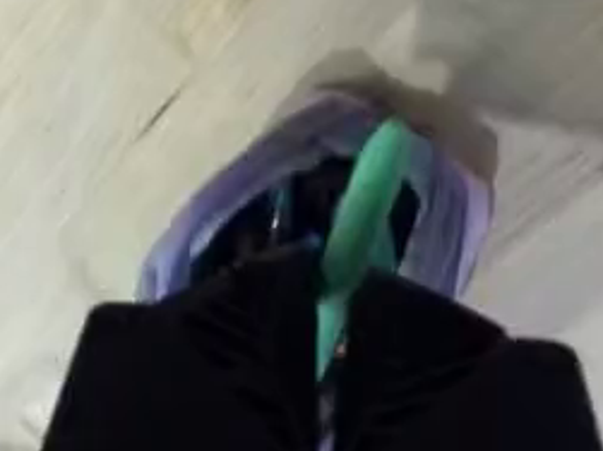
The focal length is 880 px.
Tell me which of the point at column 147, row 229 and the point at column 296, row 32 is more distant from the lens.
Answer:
The point at column 147, row 229.
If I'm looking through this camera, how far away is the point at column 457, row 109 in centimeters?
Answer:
Approximately 32.1 cm.
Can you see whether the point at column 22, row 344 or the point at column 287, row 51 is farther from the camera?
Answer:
The point at column 22, row 344.
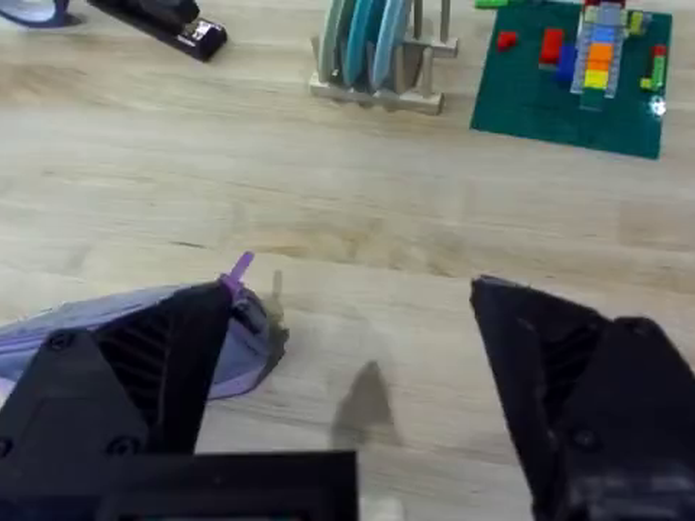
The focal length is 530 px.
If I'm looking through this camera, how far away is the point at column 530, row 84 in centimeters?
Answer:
Approximately 49.0 cm.
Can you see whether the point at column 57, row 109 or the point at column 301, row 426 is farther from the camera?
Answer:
The point at column 57, row 109.
